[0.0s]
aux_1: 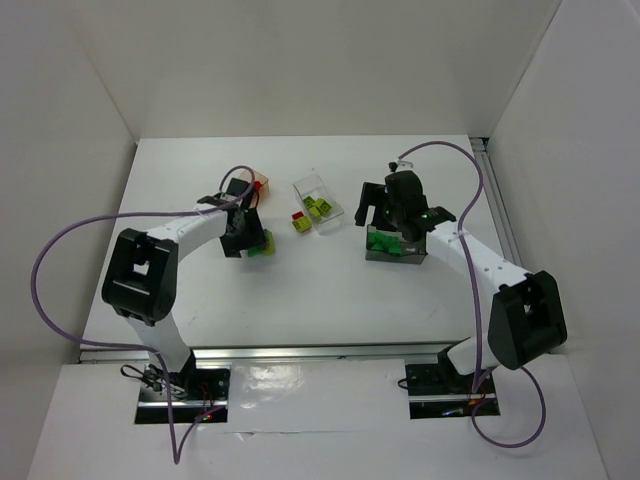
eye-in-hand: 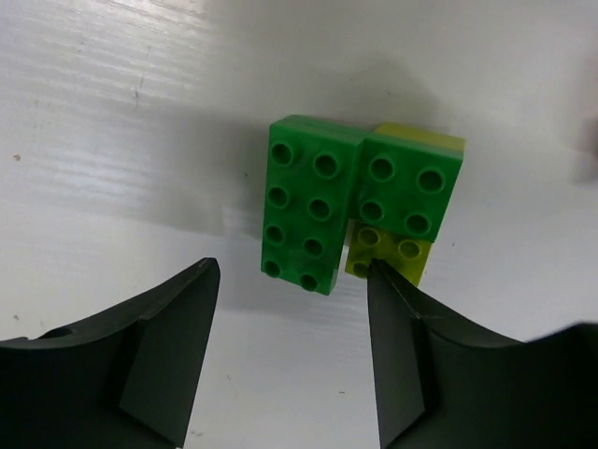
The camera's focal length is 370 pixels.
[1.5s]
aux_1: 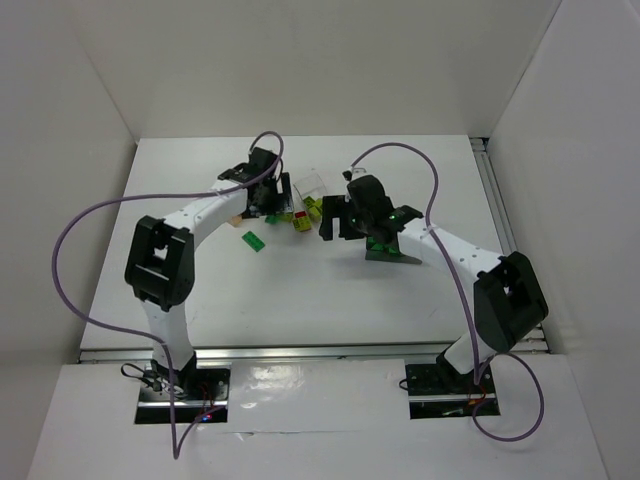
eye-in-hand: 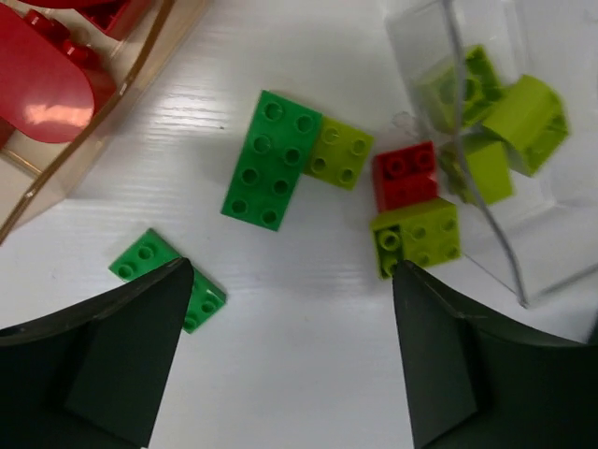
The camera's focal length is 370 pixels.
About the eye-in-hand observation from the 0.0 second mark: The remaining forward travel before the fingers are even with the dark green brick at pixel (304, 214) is 5 mm.
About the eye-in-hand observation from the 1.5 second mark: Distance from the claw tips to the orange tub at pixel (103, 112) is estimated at 108 mm.
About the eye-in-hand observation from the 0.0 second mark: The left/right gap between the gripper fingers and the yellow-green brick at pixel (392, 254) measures 43 mm to the right.
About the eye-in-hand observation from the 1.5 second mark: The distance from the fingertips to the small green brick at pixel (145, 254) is 100 mm.
